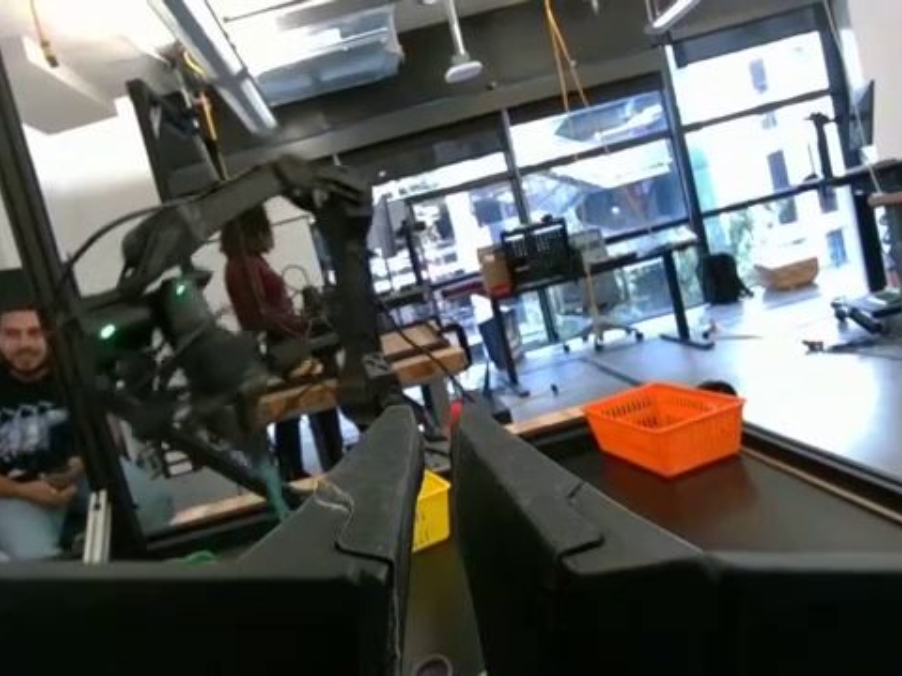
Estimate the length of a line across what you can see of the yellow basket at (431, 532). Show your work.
Real size ~ 7.1 cm
Opposite edges: (430, 545), (437, 475)
Size in the image = sqrt((437 - 430)**2 + (545 - 475)**2) = 70 px
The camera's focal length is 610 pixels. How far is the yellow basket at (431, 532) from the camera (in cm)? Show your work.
Distance from the camera = focal length * real size / size in the image = 610 * 7.1 / 70 = 61.9 cm
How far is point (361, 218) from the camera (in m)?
0.754
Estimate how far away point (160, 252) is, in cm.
59.7
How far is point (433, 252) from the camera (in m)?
3.901
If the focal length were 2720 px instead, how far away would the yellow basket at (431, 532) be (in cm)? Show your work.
Distance from the camera = focal length * real size / size in the image = 2720 * 7.1 / 70 = 275.9 cm
